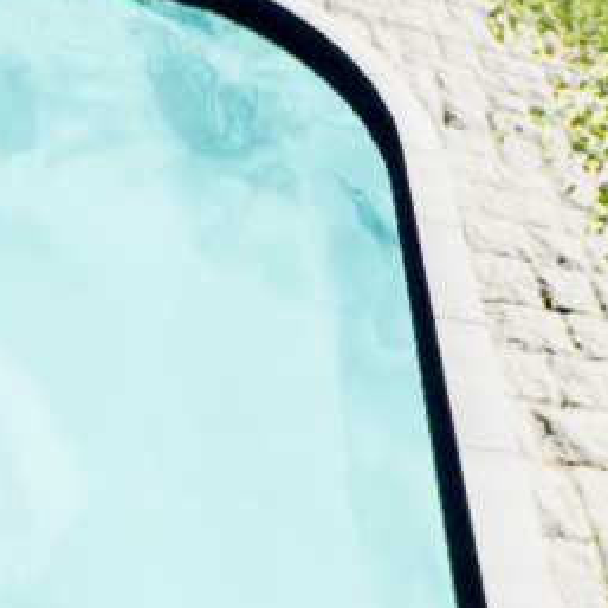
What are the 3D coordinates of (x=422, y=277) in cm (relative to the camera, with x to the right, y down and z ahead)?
(72, -16, 446)

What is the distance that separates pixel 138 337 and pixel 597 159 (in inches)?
174

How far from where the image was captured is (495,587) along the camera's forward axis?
2.93 meters

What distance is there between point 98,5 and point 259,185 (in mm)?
2183

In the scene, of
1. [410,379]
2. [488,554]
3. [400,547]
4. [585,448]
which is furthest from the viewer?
[410,379]

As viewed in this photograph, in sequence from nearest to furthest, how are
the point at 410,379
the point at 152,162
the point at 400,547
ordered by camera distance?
the point at 400,547 → the point at 410,379 → the point at 152,162

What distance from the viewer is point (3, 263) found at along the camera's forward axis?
25.1 feet

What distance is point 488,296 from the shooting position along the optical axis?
4282 mm

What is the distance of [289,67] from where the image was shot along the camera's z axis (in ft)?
21.9

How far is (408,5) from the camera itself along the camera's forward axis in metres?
7.23

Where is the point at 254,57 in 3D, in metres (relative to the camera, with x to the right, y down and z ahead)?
(-0.43, -2.25, 6.87)

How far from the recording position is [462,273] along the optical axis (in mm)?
4311

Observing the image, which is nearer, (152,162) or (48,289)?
(48,289)

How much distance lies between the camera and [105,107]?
303 inches

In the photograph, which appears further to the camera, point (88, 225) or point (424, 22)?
point (88, 225)

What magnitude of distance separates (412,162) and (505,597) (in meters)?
3.00

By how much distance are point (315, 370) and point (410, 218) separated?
8.12 ft

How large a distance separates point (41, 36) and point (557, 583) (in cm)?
650

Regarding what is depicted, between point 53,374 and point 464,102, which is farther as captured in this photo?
point 53,374

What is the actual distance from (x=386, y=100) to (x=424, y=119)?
0.32 metres

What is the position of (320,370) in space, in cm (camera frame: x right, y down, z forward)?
(17, 59, 684)

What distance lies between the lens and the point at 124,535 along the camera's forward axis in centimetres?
579

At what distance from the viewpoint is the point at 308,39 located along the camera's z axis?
6396 mm
